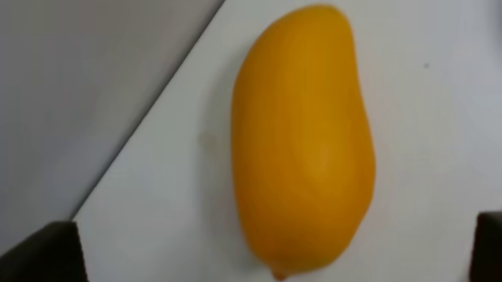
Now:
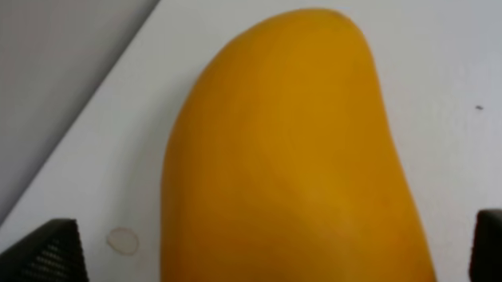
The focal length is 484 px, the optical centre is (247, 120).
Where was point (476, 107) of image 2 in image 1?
[409, 76]
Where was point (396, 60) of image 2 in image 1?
[363, 46]
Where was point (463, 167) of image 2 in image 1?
[397, 112]
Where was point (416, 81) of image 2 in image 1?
[374, 59]
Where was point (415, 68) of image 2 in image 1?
[374, 51]
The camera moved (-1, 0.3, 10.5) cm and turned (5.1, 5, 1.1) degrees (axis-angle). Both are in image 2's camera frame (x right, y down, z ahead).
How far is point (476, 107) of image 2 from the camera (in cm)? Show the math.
In image 1: (409, 76)
Lens distortion: small
With the camera's turn undone = (409, 76) rotated by (-5.1, -5, -1.1) degrees = (362, 117)
Shift in x = 362 − 476 = -114 px
Pixels from centre = 362 − 247 = 115 px
Depth = (focal length × move right − pixels from centre × move ahead) ÷ shift = (484 × (-1) − 115 × 10.5) ÷ (-114) = (-484 − 1207.5) ÷ (-114) = -1691.5 ÷ (-114) = 14.8 cm
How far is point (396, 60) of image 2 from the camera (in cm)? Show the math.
In image 1: (363, 46)
Lens distortion: small
With the camera's turn undone = (363, 46) rotated by (-5.1, -5, -1.1) degrees = (317, 89)
Shift in x = 317 − 396 = -79 px
Pixels from centre = 317 − 247 = 70 px
Depth = (focal length × move right − pixels from centre × move ahead) ÷ shift = (484 × (-1) − 70 × 10.5) ÷ (-79) = (-484 − 735) ÷ (-79) = -1219 ÷ (-79) = 15.4 cm
